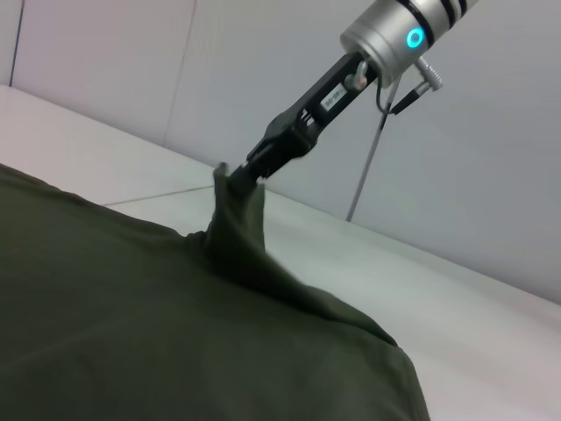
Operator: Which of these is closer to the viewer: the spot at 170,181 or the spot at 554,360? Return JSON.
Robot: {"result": "spot at 554,360"}
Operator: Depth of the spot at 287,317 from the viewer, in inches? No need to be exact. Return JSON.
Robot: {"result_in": 17}
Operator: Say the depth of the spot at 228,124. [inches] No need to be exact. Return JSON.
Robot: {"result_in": 35}
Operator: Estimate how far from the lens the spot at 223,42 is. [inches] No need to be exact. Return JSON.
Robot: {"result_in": 34}
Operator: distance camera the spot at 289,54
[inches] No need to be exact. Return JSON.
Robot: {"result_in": 32}
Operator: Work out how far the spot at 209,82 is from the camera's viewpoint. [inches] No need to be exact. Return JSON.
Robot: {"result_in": 35}
